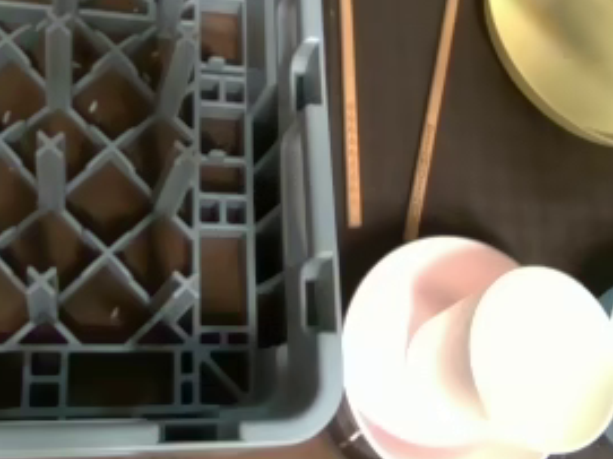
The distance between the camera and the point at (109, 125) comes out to 37 cm.
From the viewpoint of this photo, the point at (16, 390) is 32 cm away.
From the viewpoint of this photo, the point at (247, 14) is 40 cm away.
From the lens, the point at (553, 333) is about 32 cm away.
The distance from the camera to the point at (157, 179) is 37 cm.
